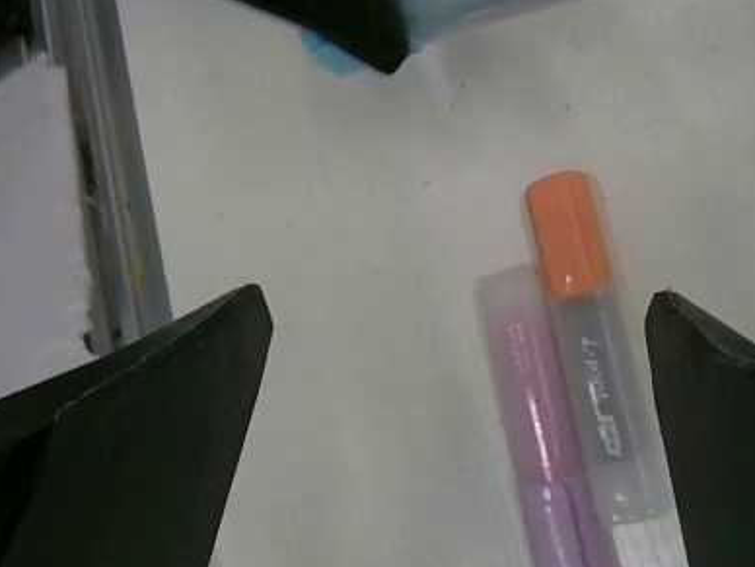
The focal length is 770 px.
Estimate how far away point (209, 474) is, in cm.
12.3
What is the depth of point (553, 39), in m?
0.294
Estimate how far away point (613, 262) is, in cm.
26.7
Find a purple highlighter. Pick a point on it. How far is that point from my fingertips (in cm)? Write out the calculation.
Where the fingertips would meet: pixel (456, 309), depth ≈ 14.9 cm
Purple highlighter: pixel (573, 552), depth ≈ 23.7 cm
Ahead = object depth - fingertip depth = 23.7 - 14.9 = 8.8 cm
Right of the fingertips ≈ 3.2 cm
Down from the fingertips ≈ 8.6 cm
Distance = √(ahead² + right² + down²) = √(8.8² + 3.2² + 8.6²) = 12.7 cm
